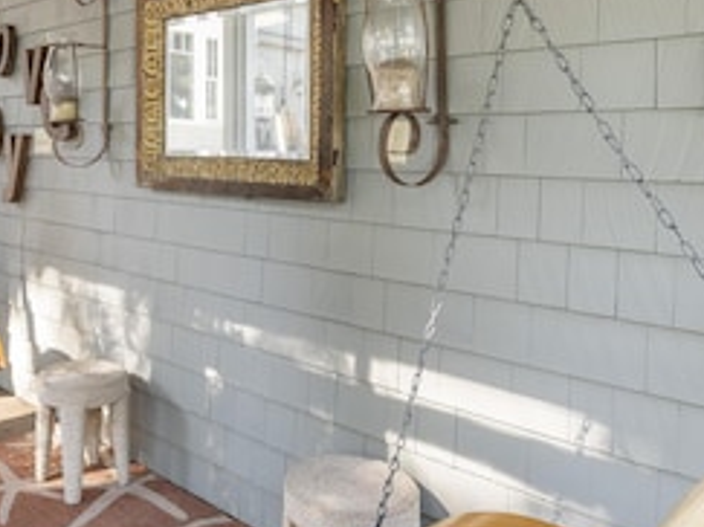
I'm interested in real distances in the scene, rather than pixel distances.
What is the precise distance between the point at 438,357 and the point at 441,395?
0.11 metres

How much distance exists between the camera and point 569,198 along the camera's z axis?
88.4 inches

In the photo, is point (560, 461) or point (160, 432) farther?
point (160, 432)

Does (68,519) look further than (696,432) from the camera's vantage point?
Yes

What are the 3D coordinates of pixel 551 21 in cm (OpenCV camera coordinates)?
(51, -65, 219)

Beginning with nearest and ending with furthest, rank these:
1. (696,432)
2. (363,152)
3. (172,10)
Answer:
(696,432) → (363,152) → (172,10)

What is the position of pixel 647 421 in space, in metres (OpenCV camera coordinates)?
(0.68, 0.36, 2.19)

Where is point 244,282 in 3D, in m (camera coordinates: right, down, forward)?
(-0.43, 0.06, 3.07)

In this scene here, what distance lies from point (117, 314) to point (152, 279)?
34 centimetres

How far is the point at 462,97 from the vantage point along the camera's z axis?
2.38 meters

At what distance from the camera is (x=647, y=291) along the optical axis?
215 cm

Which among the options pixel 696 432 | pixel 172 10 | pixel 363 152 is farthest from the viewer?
pixel 172 10

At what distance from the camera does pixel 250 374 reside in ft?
10.2

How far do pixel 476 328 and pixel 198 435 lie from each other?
1424mm

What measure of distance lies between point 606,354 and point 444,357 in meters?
0.47

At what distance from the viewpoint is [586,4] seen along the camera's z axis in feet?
7.00

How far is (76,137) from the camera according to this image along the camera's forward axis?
3.66 meters

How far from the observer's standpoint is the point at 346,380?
2.81m

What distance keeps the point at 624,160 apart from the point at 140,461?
253 centimetres

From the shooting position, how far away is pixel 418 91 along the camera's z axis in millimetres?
2309

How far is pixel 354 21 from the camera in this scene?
2.60 m

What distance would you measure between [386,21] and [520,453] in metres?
1.26

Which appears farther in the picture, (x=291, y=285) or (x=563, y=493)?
(x=291, y=285)
